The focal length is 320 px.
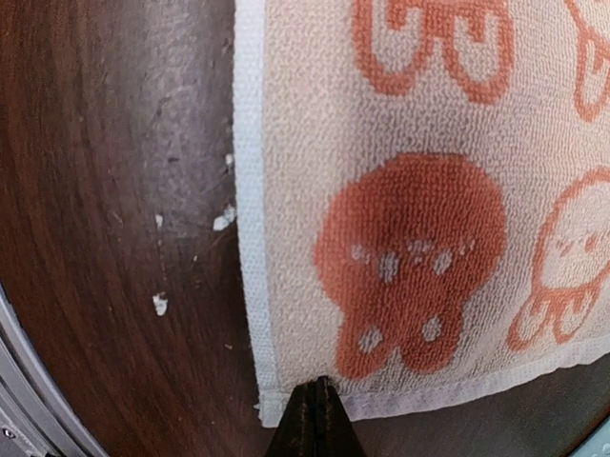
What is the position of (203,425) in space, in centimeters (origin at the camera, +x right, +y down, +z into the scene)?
(-4.0, 7.5, 10.2)

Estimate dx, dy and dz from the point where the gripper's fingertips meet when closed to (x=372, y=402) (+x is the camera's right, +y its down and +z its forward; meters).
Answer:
(0.019, 0.003, 0.002)

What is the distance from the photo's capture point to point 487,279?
0.077 m

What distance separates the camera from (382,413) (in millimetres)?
97

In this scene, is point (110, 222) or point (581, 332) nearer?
point (110, 222)

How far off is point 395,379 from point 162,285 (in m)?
0.073

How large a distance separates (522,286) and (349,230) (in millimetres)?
57

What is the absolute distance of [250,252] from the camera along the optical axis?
71 mm

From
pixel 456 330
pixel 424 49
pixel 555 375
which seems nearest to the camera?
pixel 424 49

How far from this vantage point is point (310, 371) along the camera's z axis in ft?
0.282

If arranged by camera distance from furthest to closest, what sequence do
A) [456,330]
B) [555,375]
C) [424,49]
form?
[555,375], [456,330], [424,49]

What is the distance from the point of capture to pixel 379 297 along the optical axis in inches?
3.05

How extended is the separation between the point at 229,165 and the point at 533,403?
168 millimetres

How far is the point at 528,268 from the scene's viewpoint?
78mm

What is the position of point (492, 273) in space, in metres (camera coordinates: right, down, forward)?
(0.049, 0.013, 0.077)

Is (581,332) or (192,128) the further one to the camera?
(581,332)

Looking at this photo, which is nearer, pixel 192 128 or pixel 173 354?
pixel 192 128

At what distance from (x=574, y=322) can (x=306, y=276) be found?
0.105m

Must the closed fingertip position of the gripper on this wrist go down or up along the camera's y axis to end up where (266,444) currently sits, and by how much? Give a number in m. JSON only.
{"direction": "down", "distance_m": 0.032}

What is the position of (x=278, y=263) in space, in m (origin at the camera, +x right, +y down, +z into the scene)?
(-0.007, 0.008, 0.072)

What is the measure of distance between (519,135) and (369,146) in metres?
0.038

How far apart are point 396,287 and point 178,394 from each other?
80 mm

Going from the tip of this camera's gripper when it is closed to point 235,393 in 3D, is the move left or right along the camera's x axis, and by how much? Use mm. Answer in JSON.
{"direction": "left", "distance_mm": 26}

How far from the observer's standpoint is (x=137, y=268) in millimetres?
74

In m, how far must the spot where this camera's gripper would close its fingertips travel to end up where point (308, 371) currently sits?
0.015

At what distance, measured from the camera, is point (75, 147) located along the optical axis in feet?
0.200

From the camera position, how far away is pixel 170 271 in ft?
0.246
